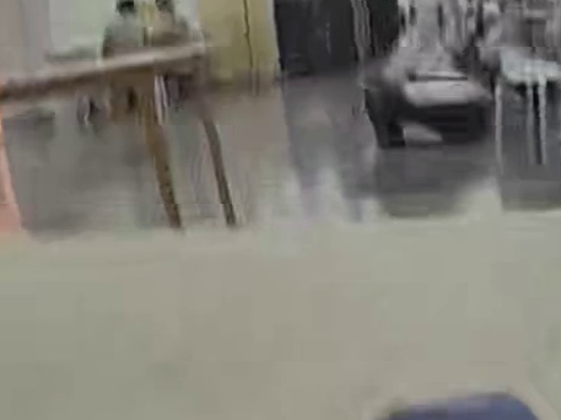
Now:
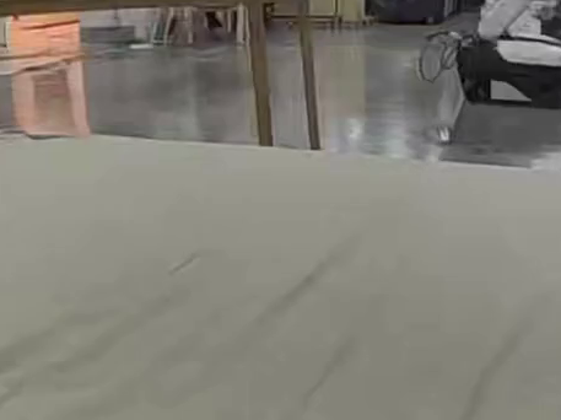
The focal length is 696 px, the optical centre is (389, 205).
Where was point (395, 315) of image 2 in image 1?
[248, 391]
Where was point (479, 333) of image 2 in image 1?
[324, 401]
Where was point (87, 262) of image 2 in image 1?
out of view
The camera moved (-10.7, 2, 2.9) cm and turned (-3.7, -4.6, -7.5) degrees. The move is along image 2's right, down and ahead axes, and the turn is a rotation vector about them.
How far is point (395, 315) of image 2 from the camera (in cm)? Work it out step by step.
In image 1: (248, 391)
Lens distortion: too large to triangulate
Depth ≈ 62.6 cm
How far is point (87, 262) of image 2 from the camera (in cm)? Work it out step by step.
In image 1: out of view, so can't triangulate
Depth ≈ 72.4 cm
